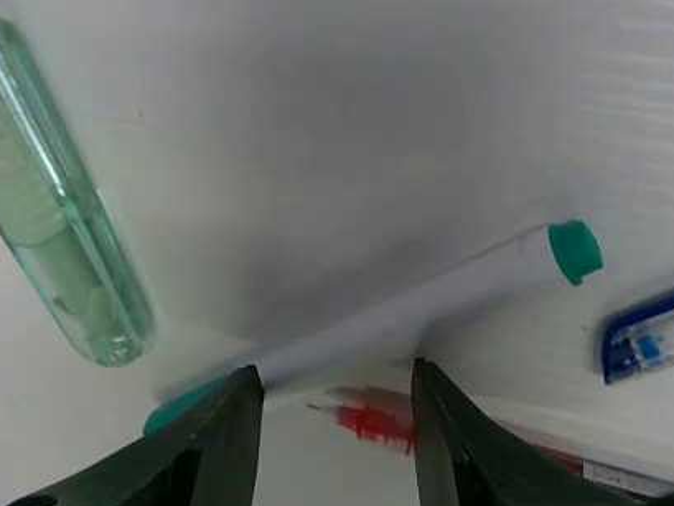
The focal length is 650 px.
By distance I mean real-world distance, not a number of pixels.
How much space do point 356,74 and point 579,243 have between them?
5.4 centimetres

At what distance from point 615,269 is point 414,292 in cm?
4.1

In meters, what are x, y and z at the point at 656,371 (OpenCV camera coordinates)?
(0.067, 0.025, 0.133)

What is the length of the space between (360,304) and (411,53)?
55 millimetres

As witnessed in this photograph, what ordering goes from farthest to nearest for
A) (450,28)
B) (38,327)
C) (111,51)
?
(38,327) > (111,51) > (450,28)

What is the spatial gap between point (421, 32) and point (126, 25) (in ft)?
0.201

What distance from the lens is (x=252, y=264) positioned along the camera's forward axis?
0.495 ft

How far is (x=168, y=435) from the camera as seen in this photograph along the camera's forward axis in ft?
0.327

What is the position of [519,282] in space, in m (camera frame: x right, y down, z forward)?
(0.038, 0.006, 0.134)

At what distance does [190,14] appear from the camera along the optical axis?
0.133m

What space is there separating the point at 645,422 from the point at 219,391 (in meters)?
0.091

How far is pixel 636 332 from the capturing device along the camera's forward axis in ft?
0.420

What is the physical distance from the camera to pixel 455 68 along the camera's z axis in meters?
0.122

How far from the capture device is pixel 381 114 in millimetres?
129

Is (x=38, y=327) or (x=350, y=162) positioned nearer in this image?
(x=350, y=162)

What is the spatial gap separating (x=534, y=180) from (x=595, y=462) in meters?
0.068

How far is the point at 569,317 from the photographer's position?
0.439 ft

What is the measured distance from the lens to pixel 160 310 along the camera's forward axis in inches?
6.43

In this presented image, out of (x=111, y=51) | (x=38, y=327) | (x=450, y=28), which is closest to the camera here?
(x=450, y=28)

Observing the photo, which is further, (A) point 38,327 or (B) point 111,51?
(A) point 38,327

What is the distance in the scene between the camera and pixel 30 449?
19.8 cm

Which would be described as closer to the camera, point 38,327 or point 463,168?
point 463,168

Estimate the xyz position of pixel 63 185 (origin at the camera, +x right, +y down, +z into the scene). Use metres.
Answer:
(-0.061, -0.015, 0.148)
